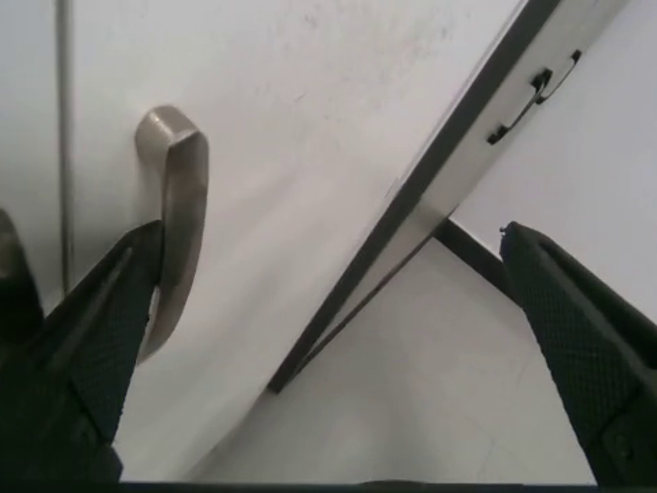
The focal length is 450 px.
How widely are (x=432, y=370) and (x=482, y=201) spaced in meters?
0.508

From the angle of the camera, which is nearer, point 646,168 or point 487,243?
point 646,168

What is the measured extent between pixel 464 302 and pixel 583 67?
2.009ft

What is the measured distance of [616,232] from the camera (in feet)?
3.714

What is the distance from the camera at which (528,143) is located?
114.7 centimetres

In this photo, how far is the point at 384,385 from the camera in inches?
36.62

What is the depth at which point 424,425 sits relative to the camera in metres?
0.919

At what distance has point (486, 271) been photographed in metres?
1.326

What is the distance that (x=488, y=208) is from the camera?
1267 millimetres

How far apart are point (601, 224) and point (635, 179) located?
0.129 m

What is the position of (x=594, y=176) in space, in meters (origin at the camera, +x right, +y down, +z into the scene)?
(0.632, -0.167, 1.106)

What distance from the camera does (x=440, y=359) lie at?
1.054m

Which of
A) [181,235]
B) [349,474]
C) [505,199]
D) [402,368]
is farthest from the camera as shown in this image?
[505,199]

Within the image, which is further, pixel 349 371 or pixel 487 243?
pixel 487 243

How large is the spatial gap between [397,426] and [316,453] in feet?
0.630

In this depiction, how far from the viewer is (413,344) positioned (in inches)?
40.82

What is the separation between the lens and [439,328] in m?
1.112

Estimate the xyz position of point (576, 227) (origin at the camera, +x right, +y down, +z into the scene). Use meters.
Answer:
(0.627, -0.049, 1.173)

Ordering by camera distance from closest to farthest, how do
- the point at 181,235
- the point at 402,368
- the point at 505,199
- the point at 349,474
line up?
the point at 181,235, the point at 349,474, the point at 402,368, the point at 505,199

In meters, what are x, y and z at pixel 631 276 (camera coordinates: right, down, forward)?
(0.752, 0.075, 1.155)

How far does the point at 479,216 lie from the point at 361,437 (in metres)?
0.727

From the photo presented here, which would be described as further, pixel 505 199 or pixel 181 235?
pixel 505 199

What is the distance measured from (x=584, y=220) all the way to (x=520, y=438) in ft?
1.825
